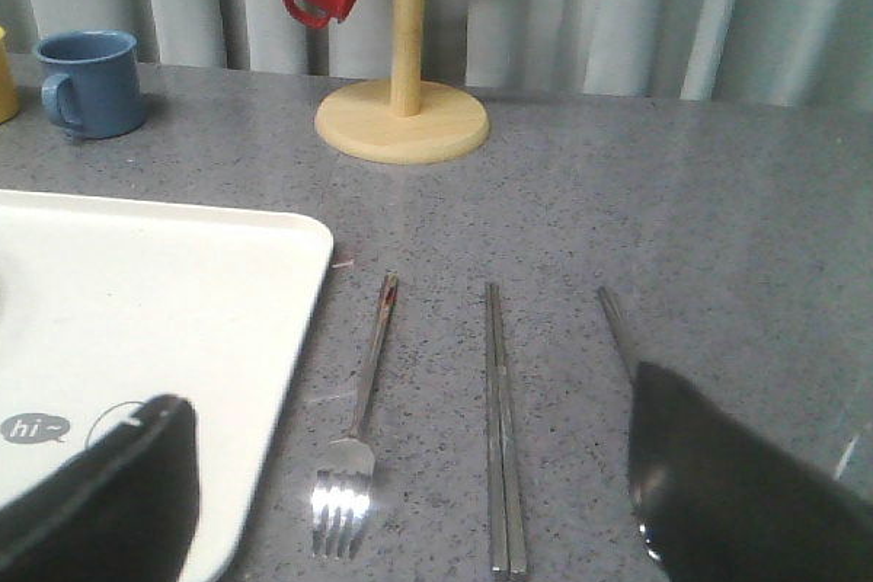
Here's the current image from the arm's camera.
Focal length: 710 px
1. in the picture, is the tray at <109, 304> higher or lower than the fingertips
In the picture, the tray at <109, 304> appears higher than the fingertips.
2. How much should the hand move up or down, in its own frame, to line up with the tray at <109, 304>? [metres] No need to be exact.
It's 0.10 m down in the gripper's frame.
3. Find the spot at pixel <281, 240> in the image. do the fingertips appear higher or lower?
In the image, the fingertips appear lower than the spot at pixel <281, 240>.
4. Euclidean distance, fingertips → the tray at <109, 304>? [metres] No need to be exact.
It's 0.34 m.
